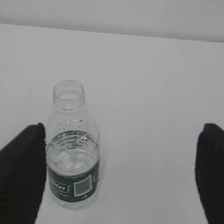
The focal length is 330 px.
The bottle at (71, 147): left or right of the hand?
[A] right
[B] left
B

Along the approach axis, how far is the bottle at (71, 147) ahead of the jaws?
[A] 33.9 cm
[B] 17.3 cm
B

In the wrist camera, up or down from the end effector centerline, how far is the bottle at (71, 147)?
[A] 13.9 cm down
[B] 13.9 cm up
A

